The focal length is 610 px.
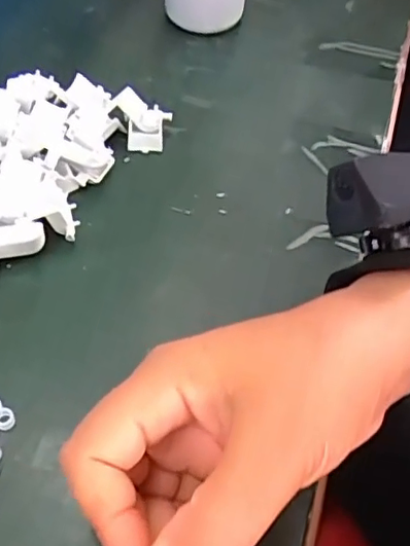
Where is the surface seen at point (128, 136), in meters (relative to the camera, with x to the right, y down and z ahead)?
(-0.048, -0.083, 0.376)

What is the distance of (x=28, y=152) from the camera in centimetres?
35.0

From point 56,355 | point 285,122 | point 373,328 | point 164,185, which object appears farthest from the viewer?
point 285,122

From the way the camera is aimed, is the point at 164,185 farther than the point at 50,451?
Yes

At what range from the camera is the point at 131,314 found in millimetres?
317

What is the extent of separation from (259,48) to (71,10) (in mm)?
146

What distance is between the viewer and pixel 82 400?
29.0 cm

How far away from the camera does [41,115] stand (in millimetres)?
372

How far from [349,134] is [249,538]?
0.948 ft

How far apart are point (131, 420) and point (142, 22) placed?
0.349m

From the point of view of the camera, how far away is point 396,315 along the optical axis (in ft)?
0.739

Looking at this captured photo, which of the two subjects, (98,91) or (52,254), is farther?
(98,91)

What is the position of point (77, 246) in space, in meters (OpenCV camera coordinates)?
(-0.071, -0.014, 0.332)

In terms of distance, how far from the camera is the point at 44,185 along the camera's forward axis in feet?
1.065

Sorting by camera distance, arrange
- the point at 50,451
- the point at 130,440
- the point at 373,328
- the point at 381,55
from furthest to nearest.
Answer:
the point at 381,55, the point at 50,451, the point at 373,328, the point at 130,440

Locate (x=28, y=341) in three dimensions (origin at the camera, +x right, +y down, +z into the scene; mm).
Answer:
(-90, 35, 301)

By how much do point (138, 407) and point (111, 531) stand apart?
0.039 m

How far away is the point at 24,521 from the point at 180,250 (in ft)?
0.529

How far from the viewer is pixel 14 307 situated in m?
0.309

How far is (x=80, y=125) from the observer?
371 mm

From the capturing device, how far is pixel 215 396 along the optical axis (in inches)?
7.72

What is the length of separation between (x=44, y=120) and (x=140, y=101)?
6.0 centimetres
